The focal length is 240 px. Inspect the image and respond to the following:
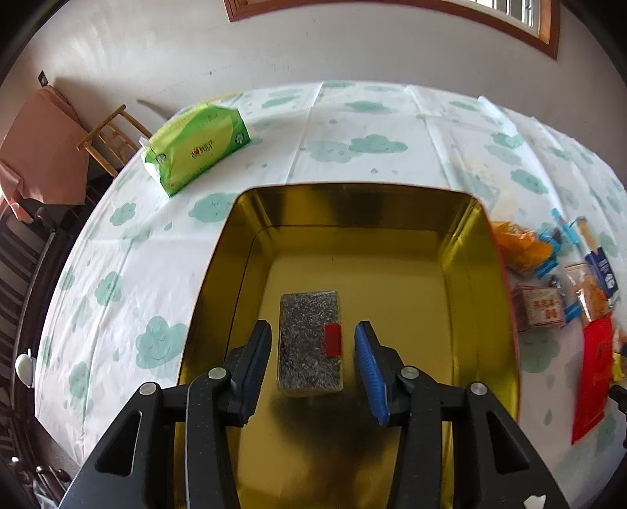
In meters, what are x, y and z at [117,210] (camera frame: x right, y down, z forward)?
(-0.306, -0.087, 0.279)

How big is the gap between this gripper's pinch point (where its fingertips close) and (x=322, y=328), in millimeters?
6

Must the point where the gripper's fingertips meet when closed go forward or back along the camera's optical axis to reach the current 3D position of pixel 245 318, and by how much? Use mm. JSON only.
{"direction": "forward", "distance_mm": 38}

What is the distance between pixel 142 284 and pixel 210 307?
0.422ft

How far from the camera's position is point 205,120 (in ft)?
0.78

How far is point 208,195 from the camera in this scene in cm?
24.7

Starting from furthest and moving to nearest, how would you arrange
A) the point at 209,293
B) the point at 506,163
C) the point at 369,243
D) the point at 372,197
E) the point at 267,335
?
the point at 506,163
the point at 369,243
the point at 372,197
the point at 209,293
the point at 267,335

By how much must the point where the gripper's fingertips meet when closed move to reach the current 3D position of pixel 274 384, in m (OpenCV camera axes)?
(-0.025, 0.044, 0.014)

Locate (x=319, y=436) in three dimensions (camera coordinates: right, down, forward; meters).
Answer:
(0.005, 0.107, 0.124)

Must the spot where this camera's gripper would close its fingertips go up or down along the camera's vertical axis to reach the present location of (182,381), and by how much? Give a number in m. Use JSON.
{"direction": "down", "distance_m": 0.026}

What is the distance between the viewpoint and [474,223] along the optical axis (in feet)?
0.46

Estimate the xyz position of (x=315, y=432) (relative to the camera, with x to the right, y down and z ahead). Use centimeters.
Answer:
(0.2, 10.5, 12.5)

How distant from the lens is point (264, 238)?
7.62 inches

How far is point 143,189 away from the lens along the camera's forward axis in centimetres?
28.9

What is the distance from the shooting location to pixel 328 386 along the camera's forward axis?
11.4 centimetres

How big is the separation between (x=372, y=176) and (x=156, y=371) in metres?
0.27

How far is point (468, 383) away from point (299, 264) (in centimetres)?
15.1

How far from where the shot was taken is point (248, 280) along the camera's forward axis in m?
0.18

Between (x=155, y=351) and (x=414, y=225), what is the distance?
238 mm

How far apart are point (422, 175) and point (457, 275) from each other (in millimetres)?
120

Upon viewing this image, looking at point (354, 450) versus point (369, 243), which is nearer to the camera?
point (354, 450)

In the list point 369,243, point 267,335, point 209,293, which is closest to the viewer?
point 267,335

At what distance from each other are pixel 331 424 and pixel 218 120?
32.8 centimetres

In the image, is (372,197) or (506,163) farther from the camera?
(506,163)

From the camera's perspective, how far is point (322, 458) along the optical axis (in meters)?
0.12

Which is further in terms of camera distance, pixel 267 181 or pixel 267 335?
pixel 267 181

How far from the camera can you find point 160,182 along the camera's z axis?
0.24m
